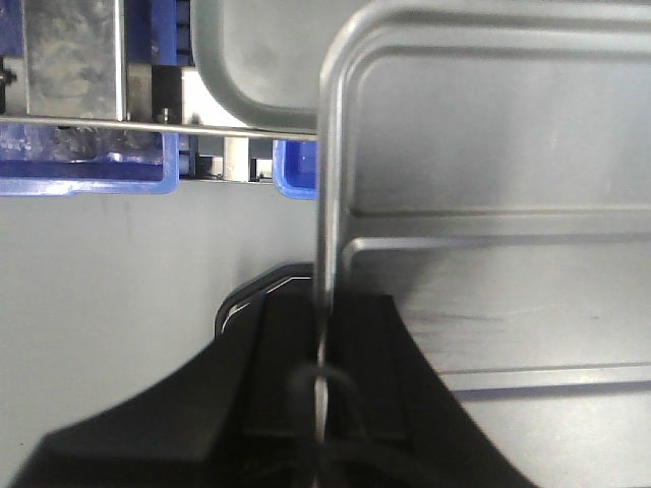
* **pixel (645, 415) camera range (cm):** 16.0
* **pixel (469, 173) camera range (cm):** 12.9
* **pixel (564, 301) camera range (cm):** 14.2
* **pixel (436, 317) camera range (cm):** 13.7
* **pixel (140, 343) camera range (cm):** 101.6
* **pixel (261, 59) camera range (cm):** 23.5
